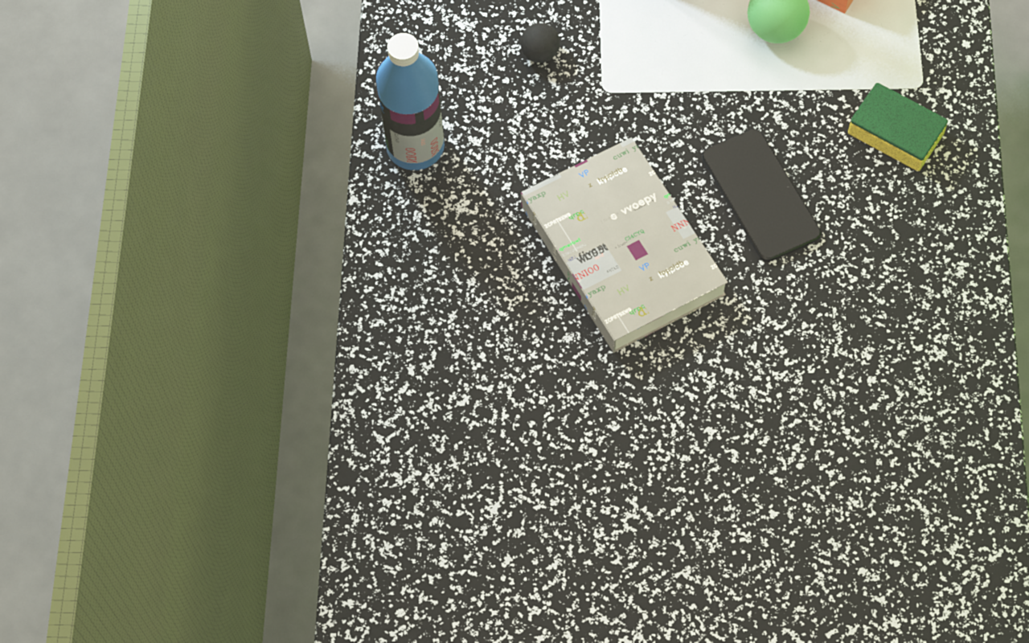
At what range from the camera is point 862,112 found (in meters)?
2.172

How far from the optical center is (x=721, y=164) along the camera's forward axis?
7.128 feet

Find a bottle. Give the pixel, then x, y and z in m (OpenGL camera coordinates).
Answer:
(410,105), at (-0.104, 0.216, -2.067)

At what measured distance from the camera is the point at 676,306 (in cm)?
207.9

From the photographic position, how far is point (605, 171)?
2.146m

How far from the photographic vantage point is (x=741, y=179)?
7.101ft

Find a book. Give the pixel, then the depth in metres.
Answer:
(623, 244), 2.110 metres

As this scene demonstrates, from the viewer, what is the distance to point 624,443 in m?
2.051

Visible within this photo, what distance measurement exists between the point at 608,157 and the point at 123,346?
61.2cm

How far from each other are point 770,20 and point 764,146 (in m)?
0.136

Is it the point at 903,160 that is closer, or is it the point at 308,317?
the point at 903,160

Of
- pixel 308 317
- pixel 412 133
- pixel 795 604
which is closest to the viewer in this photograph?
pixel 795 604

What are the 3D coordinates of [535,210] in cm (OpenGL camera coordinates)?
(2.2, 11.5, -212.9)

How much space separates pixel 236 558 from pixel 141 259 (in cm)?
64.3

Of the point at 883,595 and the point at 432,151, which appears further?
the point at 432,151

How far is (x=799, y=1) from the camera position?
2.194m

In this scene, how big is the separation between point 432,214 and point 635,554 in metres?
0.427

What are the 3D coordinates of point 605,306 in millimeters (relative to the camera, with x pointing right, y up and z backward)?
(92, 15, -2081)

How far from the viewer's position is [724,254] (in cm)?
213.7
